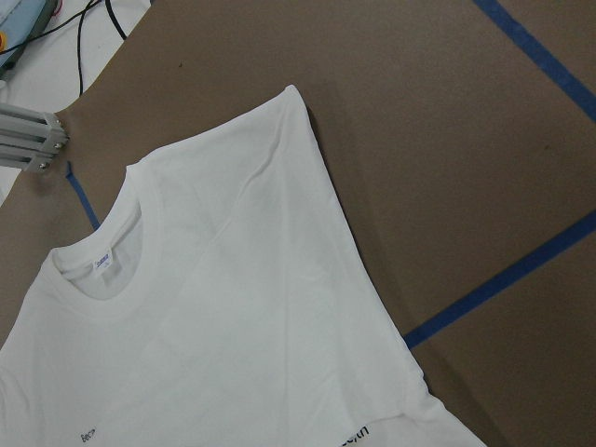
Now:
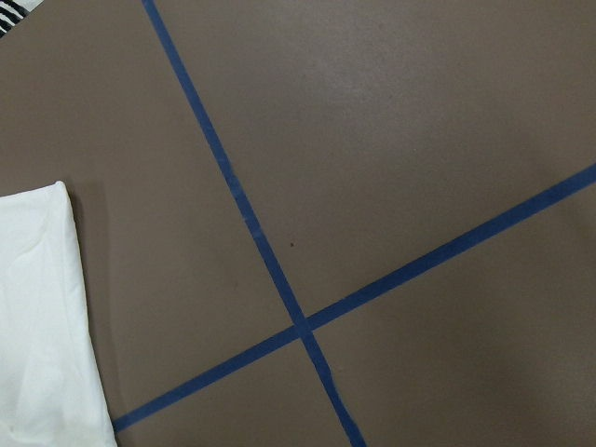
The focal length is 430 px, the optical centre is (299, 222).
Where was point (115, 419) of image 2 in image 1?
[404, 334]
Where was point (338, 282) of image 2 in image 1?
out of view
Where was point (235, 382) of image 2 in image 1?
[569, 265]
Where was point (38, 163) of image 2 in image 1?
[252, 82]
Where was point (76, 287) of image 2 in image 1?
[330, 197]
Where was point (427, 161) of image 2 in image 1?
out of view
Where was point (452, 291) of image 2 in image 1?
out of view
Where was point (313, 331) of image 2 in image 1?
out of view
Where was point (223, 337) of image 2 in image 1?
[540, 216]
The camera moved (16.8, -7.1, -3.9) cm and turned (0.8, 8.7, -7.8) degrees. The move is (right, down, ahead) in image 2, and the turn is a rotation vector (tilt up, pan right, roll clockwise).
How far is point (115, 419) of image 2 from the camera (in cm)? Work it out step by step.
Match in image 1: (404, 334)
Lens distortion: small
Without the rotation = (404, 334) rotated by (-0.8, -8.7, 7.8) degrees = (321, 346)
Shift in x = 321 - 115 = 206 px
Pixels from centre = 321 - 299 = 22 px
Depth = (focal length * move right - pixels from centre * move ahead) / shift = (430 * 16.8 - 22 * (-3.9)) / 206 = (7224 - (-85.8)) / 206 = 7309.8 / 206 = 35.5 cm
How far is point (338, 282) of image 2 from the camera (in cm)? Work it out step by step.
Match in image 1: out of view, so can't triangulate
Estimated depth ~ 30.8 cm
